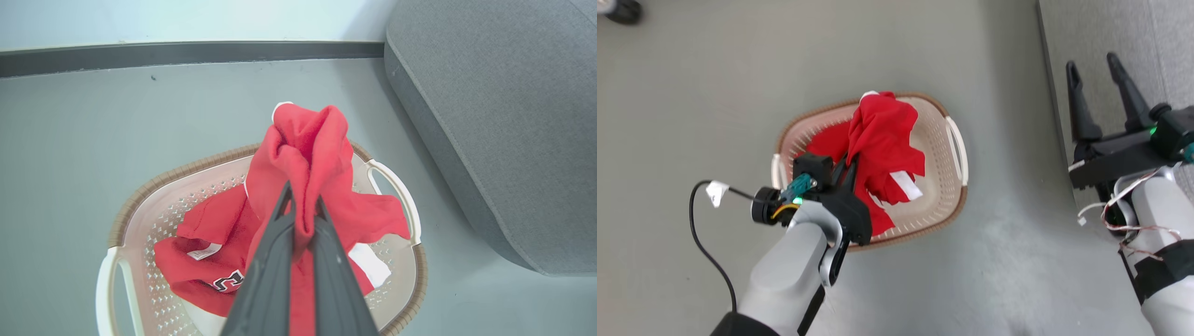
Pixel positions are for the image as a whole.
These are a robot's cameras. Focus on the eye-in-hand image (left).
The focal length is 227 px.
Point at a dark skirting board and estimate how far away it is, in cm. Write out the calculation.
Location: (186, 54)
Edge pixels: (190, 41), (192, 63)
Span in the image = √((192 − 190)² + (63 − 41)²) = 22 px
Physical span ≈ 4.7 cm
Depth = focal length × physical span / span in the image = 227 × 4.7 / 22 = 48.5 cm
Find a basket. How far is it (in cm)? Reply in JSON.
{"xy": [139, 220], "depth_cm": 22.5}
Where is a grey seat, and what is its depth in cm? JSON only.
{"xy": [504, 117], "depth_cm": 31.6}
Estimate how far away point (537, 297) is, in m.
0.489
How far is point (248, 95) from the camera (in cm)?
46.6
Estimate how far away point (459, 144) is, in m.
0.380
